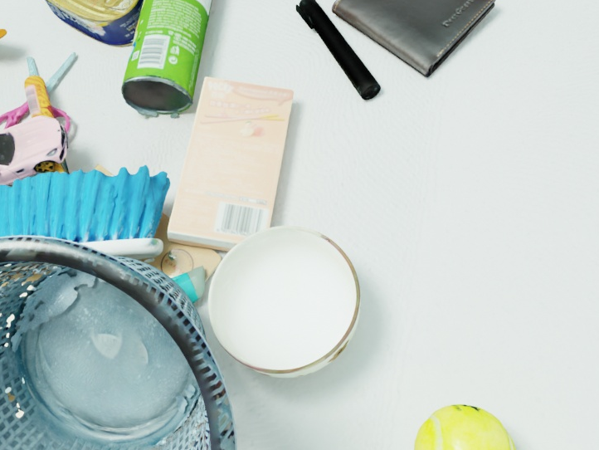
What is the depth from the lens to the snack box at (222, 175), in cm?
66.7
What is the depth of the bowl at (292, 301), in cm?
58.1
